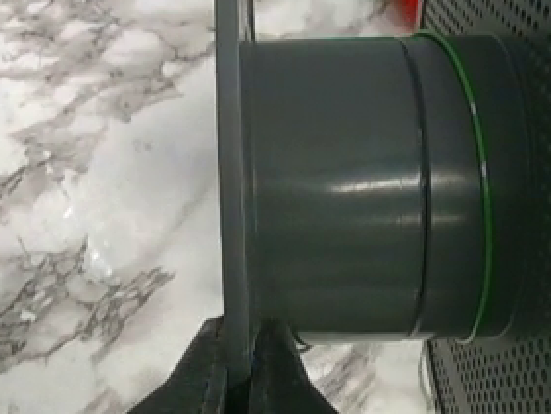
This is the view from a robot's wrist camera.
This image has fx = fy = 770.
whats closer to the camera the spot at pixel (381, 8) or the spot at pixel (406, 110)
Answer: The spot at pixel (406, 110), I think.
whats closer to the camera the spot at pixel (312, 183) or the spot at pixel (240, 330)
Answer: The spot at pixel (240, 330), I think.
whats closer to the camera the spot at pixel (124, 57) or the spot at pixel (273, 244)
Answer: The spot at pixel (273, 244), I think.
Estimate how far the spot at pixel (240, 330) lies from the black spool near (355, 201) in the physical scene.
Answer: It comes to 5.8 cm.
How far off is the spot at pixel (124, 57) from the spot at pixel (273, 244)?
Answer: It's about 36.2 cm.
